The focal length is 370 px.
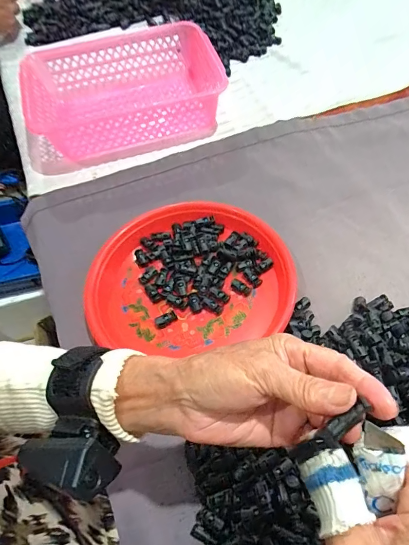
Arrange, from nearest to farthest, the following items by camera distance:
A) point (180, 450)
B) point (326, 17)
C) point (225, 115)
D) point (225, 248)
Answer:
1. point (180, 450)
2. point (225, 248)
3. point (225, 115)
4. point (326, 17)

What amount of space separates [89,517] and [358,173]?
1.903 feet

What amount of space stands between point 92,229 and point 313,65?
1.704 feet

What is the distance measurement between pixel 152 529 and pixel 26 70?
28.83 inches

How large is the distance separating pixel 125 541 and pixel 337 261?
1.341 ft

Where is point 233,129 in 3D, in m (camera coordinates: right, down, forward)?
(0.056, -0.240, 0.669)

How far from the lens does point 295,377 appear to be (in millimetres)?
196

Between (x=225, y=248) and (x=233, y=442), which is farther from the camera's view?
(x=225, y=248)

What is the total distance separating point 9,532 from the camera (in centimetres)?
28.3

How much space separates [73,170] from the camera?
0.658 meters

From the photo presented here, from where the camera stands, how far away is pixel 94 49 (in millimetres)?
720

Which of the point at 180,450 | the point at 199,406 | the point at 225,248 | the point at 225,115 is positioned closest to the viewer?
the point at 199,406

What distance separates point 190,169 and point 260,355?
47.0 cm

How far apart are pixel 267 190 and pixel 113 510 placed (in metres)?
0.468

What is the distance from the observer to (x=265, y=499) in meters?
0.314

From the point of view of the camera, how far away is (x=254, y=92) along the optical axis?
0.715 meters

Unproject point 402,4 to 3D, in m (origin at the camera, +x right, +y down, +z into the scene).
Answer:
(0.425, -0.561, 0.817)

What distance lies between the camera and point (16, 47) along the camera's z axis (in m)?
0.893

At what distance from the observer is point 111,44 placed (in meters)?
0.730

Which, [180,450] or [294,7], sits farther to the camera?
[294,7]

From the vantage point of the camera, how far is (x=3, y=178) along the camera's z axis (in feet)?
3.386

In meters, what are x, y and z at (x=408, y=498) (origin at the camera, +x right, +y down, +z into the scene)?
(0.093, 0.103, 0.149)
